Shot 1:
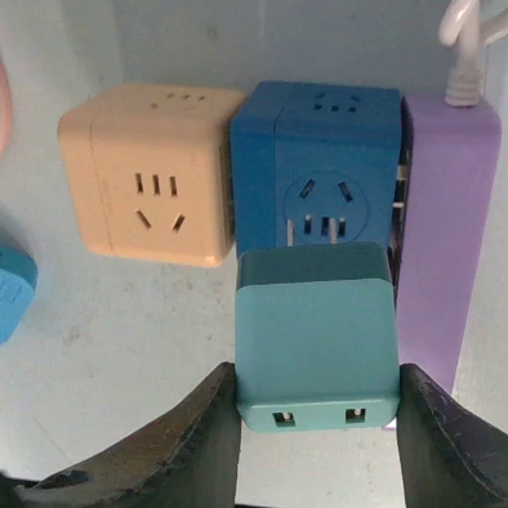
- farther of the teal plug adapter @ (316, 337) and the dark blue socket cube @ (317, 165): The dark blue socket cube.
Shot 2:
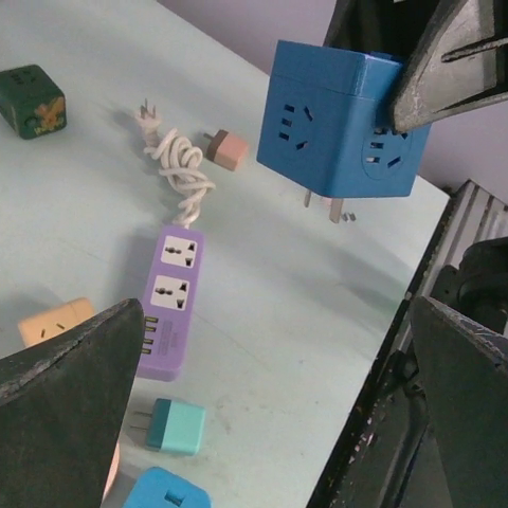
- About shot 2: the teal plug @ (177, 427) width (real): 4.6 cm.
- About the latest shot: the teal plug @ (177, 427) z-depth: 38.9 cm.
